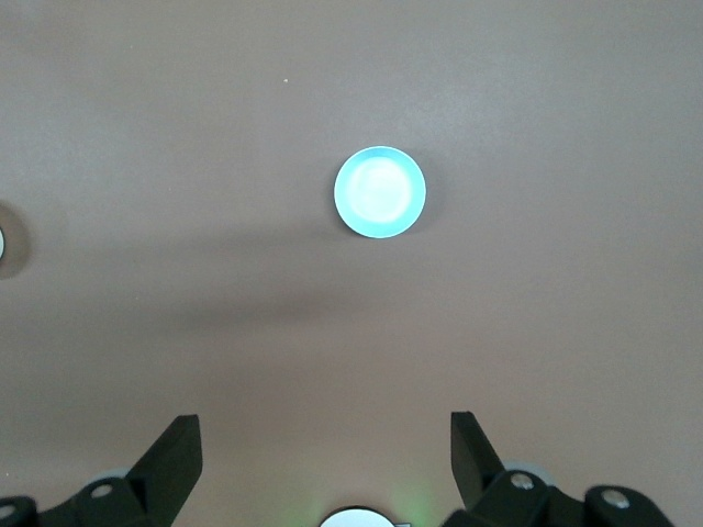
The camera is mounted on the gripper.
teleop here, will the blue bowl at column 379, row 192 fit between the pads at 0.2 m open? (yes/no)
yes
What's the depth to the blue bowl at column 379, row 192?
0.595 m
